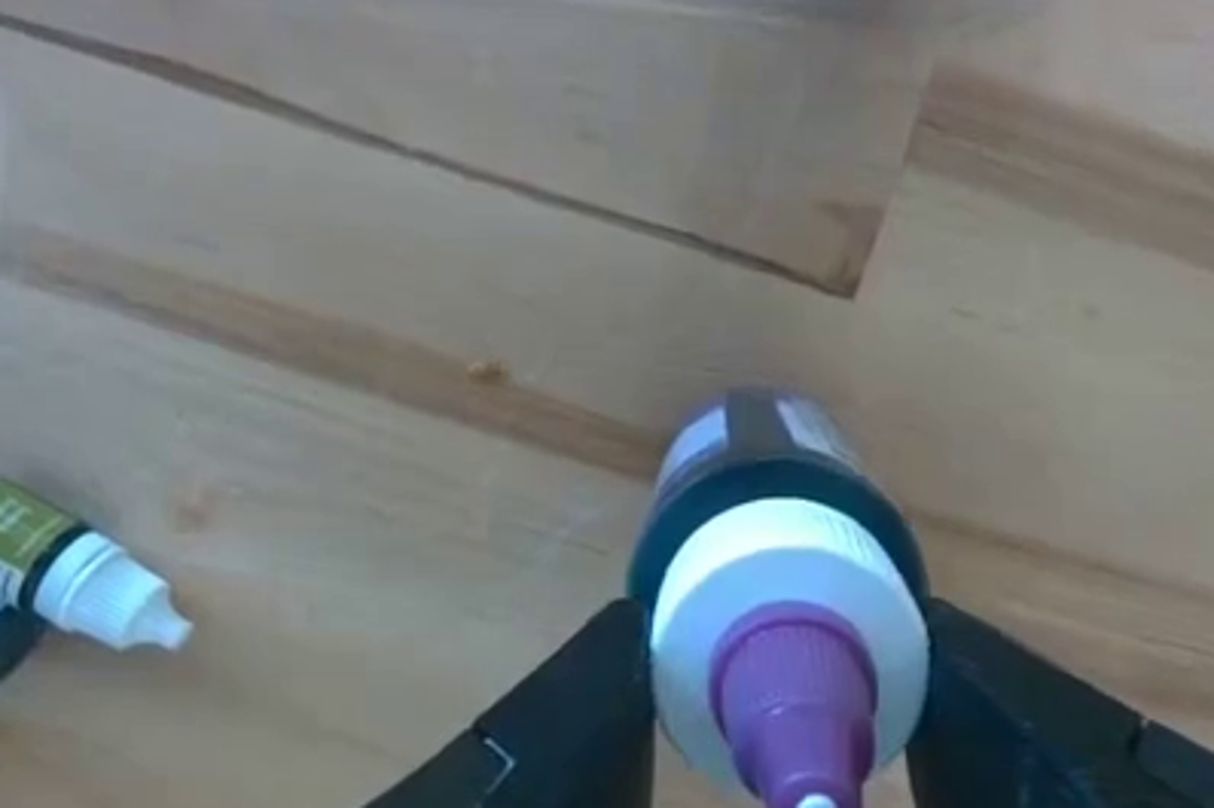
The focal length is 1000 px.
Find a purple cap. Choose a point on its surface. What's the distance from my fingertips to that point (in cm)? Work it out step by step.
Where the fingertips would meet: pixel (801, 657), depth ≈ 10.9 cm
Purple cap: pixel (791, 666), depth ≈ 8.6 cm
Ahead = object depth − fingertip depth = 8.6 − 10.9 = -2.3 cm
Right of the fingertips ≈ -0.3 cm
Down from the fingertips ≈ -0.3 cm
Distance = √(ahead² + right² + down²) = √((-2.3)² + (-0.3)² + (-0.3)²) = 2.3 cm
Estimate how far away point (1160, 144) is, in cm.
17.3
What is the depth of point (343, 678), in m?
0.199
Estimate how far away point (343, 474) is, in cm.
19.0
